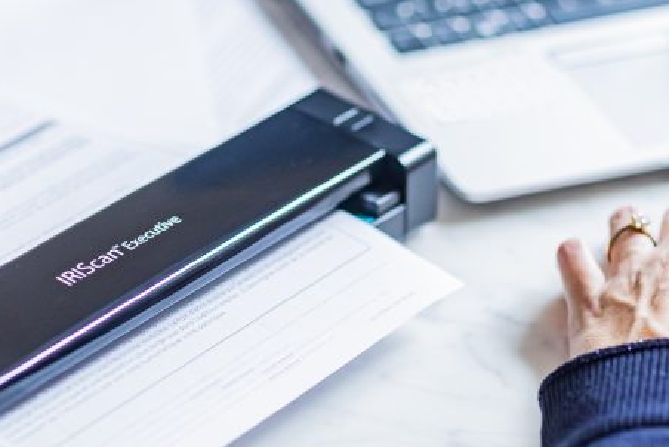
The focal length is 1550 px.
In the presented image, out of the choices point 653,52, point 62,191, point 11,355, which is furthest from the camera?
point 653,52

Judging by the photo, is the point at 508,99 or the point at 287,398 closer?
the point at 287,398

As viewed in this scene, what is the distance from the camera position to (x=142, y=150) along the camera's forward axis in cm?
87

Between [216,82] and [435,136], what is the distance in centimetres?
15

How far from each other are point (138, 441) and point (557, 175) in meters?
0.32

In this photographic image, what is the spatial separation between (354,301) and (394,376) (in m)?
0.04

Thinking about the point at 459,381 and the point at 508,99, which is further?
the point at 508,99

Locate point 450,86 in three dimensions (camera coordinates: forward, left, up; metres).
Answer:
(0.94, -0.07, 0.08)

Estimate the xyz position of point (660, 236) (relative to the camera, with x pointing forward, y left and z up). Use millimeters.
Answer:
(829, -176, -7)

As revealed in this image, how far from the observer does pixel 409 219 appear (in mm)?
840

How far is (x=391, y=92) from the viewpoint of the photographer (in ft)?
3.05

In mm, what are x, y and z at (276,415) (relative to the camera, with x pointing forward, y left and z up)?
(728, 27, -90)

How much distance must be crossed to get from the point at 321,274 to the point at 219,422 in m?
0.12

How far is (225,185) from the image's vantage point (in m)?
0.79

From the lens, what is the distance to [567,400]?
0.70 metres

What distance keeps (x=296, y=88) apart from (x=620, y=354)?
333mm

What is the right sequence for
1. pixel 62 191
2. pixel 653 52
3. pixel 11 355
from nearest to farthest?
pixel 11 355, pixel 62 191, pixel 653 52

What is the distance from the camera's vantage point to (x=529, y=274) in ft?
2.73

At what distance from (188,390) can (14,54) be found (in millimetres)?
342

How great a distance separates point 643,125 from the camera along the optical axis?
92cm

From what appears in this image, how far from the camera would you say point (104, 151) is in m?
0.86

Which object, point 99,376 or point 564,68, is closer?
point 99,376

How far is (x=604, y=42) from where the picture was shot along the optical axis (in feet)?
3.23
